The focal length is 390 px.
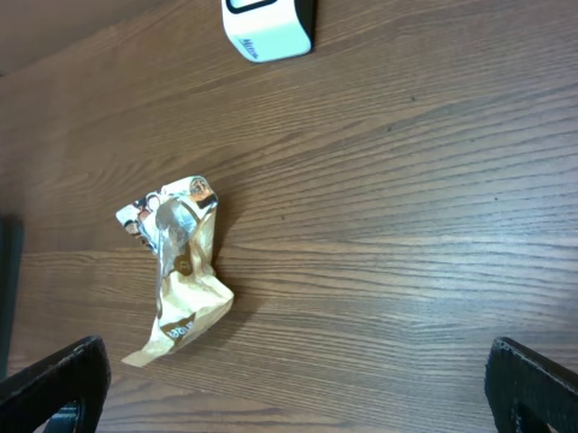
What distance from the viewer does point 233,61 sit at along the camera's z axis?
1.621ft

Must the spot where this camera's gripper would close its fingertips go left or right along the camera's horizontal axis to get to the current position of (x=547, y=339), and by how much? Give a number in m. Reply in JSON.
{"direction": "right", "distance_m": 0.190}

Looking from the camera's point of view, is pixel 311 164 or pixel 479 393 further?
pixel 311 164

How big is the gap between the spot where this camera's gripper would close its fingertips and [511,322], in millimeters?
270

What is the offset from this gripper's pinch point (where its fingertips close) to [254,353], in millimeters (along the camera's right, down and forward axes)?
(-37, 108, 312)

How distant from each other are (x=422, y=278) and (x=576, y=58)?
0.709ft

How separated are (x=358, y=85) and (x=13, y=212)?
65.8 cm

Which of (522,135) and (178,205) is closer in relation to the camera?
(522,135)

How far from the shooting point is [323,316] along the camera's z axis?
376 millimetres

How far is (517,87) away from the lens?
12.72 inches

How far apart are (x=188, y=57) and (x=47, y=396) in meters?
0.54

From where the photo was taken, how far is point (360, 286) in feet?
1.19

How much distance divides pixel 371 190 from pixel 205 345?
0.828 ft

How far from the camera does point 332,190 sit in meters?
0.39

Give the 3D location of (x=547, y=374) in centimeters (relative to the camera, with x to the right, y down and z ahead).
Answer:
(4.8, 3.0, 7.2)

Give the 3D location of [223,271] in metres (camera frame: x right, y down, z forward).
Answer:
(-0.074, 0.062, 0.446)

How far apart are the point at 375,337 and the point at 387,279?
0.05 metres

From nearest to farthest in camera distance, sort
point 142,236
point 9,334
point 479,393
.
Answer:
point 479,393
point 142,236
point 9,334

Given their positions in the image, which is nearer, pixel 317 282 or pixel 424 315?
pixel 424 315

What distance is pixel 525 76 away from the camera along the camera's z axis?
0.32 meters

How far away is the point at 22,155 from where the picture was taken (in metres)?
0.73

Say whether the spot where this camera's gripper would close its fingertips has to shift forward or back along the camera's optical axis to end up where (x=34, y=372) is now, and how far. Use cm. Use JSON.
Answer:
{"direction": "back", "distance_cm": 2.2}

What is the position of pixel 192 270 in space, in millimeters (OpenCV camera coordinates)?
(-103, 57, 417)

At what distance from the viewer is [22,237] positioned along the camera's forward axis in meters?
0.68

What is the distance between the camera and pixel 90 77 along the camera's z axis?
654mm

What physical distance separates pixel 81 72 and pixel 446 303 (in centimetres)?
68.1

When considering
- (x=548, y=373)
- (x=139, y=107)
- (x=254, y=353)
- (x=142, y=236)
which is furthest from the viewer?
(x=139, y=107)
